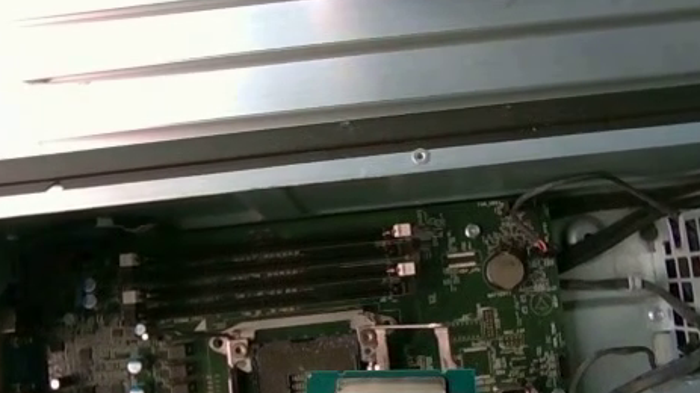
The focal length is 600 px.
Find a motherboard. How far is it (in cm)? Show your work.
Location: (168, 342)
Edge pixels: (9, 390), (561, 334)
Size in the image = √((561 - 9)² + (390 - 334)²) = 555 px
Real size ≈ 29.8 cm
Depth = focal length · real size / size in the image = 600 · 29.8 / 555 = 32.2 cm
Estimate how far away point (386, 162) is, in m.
0.187
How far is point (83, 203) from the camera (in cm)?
18.8
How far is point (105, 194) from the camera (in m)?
0.186
